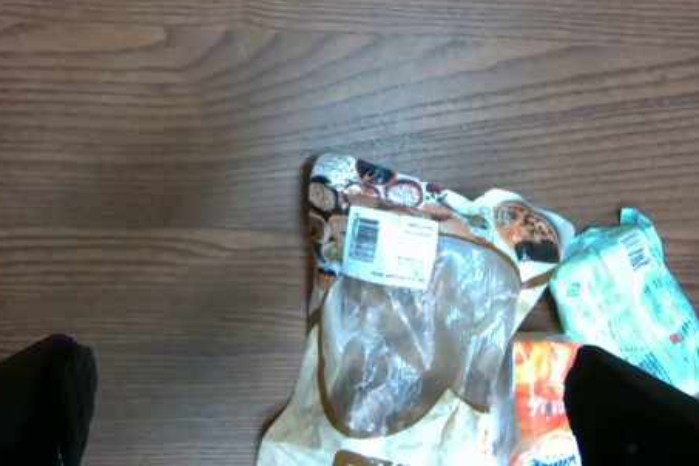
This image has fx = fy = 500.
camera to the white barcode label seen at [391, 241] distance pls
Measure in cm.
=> Roughly 27.0 centimetres.
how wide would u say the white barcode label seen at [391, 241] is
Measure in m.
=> Roughly 0.048 metres.
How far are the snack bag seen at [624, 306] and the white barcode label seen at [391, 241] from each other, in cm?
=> Roughly 16.5 centimetres.
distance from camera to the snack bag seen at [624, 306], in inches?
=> Roughly 12.3 inches.
